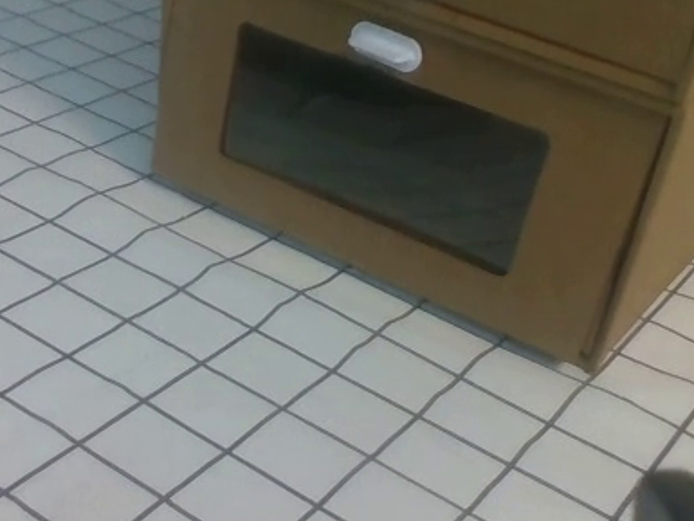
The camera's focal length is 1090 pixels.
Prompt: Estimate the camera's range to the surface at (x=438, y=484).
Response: about 45.3 cm

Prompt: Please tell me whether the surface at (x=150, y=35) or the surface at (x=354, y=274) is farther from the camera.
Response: the surface at (x=150, y=35)

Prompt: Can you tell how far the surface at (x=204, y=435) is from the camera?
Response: about 46.1 cm

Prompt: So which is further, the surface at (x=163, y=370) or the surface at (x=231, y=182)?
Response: the surface at (x=231, y=182)

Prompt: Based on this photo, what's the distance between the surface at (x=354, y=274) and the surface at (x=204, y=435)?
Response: about 15.8 cm

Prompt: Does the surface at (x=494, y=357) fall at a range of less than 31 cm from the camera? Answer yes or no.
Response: no

